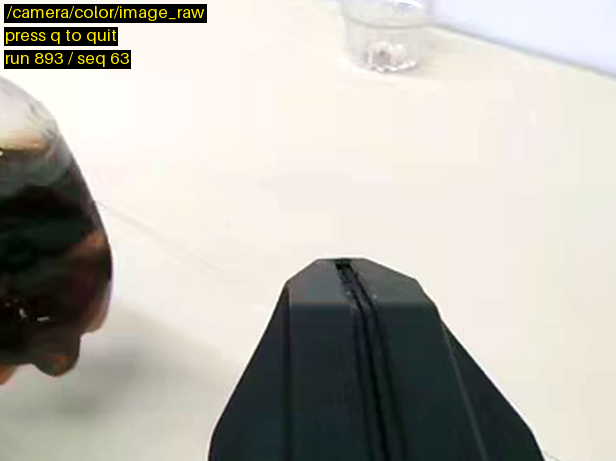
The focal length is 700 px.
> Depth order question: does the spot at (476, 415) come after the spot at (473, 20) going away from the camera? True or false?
false
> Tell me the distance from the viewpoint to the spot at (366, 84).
55.8 centimeters from the camera.
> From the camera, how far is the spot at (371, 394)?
6.6 centimeters.
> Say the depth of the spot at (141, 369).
Roughly 32.2 centimeters.
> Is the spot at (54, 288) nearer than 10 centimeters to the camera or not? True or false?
false
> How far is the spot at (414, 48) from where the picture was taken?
About 56.6 centimeters from the camera.
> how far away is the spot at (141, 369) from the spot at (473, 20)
~45.7 centimeters
